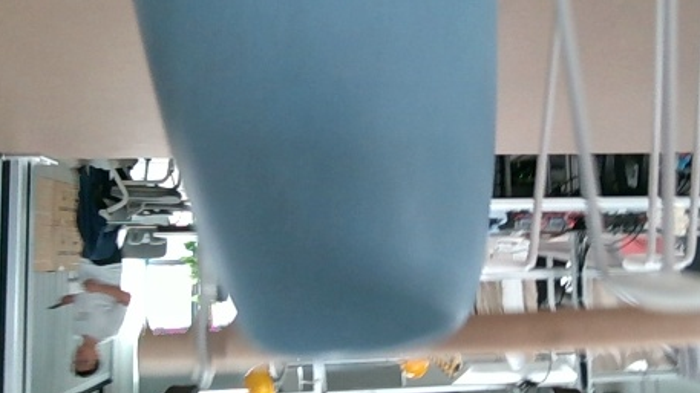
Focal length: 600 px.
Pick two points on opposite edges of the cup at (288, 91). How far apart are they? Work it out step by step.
Physical size: about 7.4 cm
Edge pixels: (157, 91), (495, 91)
Size in pixels = 495 - 157 = 338 px
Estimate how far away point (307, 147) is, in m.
0.118
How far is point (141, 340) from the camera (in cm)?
16.0
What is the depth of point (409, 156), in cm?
12.3
